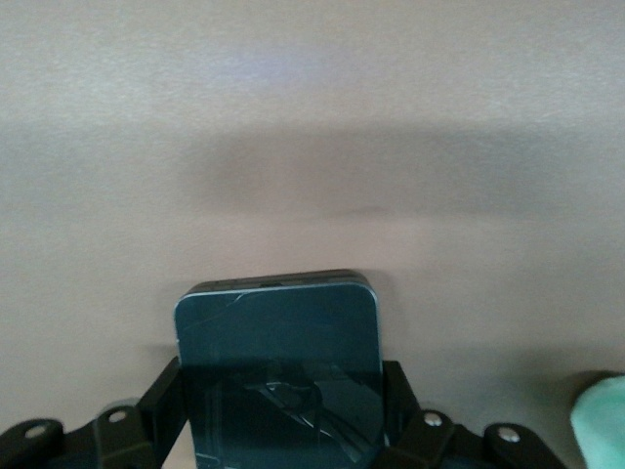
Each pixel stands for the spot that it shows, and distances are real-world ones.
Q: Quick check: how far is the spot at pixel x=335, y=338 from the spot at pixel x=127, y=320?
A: 8.3 centimetres.
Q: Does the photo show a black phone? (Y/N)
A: Y.
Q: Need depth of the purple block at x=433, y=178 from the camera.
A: I don't see a purple block.
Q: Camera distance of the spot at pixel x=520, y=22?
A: 12.3 centimetres.
